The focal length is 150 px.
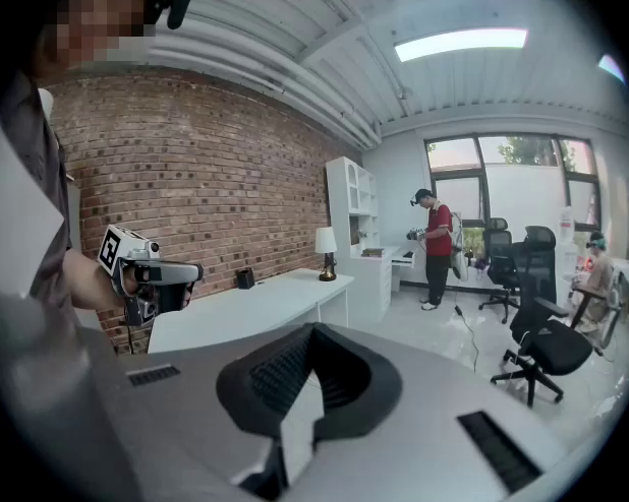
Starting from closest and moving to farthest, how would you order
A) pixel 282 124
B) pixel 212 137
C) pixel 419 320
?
pixel 212 137 < pixel 282 124 < pixel 419 320

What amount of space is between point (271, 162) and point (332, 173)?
2.491ft

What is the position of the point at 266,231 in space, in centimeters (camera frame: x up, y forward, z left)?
(17.0, 128.1, 41.5)

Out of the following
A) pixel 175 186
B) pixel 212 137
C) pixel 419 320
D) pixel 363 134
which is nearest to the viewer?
pixel 175 186

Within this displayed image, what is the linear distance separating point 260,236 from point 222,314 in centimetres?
70.3

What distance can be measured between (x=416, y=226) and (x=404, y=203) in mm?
434

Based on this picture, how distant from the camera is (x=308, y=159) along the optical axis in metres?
1.613

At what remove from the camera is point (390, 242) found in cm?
261.1

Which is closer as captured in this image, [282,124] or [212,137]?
[212,137]

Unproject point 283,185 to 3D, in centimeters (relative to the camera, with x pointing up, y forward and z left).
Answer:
(62.7, 138.6, 29.6)

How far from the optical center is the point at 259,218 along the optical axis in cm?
122.2

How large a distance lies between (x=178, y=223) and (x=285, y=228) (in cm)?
87.8

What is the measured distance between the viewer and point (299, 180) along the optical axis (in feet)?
5.027

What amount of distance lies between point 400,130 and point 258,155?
8.185ft

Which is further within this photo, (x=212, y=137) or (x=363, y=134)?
(x=363, y=134)

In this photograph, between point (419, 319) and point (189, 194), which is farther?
point (419, 319)

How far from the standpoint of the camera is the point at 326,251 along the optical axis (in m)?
1.062

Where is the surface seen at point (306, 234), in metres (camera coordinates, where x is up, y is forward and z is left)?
(0.181, 1.648, 0.082)

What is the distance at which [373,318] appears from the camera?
167.3 centimetres

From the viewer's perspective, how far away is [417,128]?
1.925 m

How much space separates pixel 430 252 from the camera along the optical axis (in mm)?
1662

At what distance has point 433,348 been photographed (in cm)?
107.5

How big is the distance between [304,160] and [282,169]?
14.58 inches
